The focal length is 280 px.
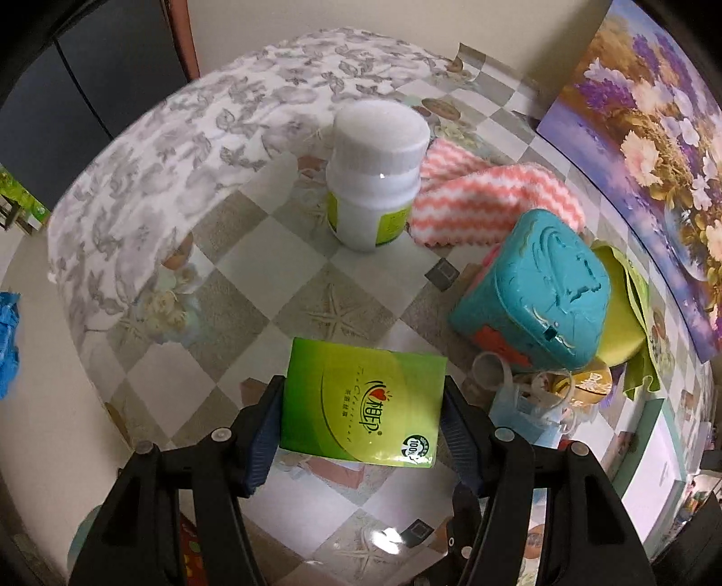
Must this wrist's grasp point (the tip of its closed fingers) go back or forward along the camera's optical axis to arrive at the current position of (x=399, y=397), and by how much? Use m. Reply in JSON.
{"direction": "back", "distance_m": 0.029}

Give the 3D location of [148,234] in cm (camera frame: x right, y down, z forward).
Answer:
(-20.5, -7.3, 20.3)

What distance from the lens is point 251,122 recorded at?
0.817 ft

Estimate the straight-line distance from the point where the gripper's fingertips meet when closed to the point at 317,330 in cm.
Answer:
7.0

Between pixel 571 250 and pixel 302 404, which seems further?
pixel 571 250

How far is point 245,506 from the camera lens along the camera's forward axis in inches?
5.96

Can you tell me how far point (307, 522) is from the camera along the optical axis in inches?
6.01

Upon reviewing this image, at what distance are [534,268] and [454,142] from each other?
0.216m

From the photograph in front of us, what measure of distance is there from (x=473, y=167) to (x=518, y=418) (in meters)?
0.236

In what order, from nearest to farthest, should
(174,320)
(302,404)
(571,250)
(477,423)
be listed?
(477,423)
(302,404)
(571,250)
(174,320)

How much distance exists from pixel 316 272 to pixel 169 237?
147 mm

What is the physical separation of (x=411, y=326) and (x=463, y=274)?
0.063 meters

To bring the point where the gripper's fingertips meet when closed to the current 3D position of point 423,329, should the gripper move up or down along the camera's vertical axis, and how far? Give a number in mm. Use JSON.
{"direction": "up", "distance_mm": 20}

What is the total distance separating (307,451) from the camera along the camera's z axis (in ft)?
0.318

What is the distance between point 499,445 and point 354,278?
0.157m

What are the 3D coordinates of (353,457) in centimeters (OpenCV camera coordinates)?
(-0.2, 5.7, 9.7)

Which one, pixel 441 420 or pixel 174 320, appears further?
pixel 174 320

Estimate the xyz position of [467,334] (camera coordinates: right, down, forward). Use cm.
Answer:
(7.4, 1.7, 18.0)

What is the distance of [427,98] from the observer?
0.921ft

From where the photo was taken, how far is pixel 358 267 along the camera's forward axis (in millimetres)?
207

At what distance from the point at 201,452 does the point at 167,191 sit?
0.900 feet

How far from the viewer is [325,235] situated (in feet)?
0.696

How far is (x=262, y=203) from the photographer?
0.217 metres

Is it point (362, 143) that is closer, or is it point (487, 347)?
point (362, 143)

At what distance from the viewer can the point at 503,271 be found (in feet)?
0.400

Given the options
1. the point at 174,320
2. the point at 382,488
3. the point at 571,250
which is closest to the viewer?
the point at 571,250

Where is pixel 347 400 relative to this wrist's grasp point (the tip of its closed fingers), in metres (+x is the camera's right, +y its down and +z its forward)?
(-0.004, 0.000, -0.029)
